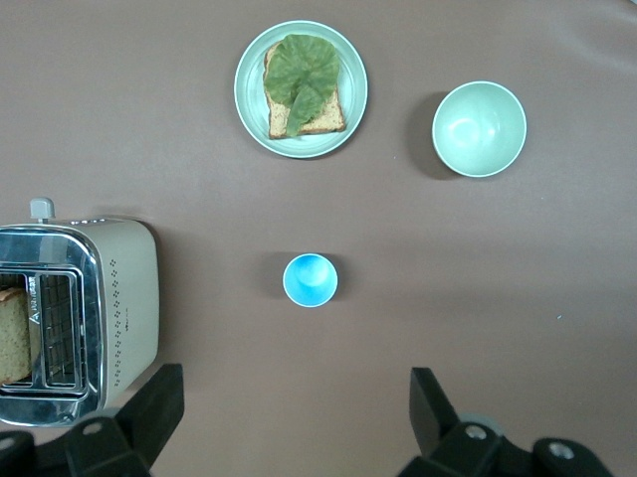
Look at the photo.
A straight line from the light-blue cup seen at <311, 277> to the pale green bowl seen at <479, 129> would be 35 centimetres long.
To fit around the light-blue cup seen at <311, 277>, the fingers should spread 8 centimetres.
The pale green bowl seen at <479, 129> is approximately 13 centimetres in width.
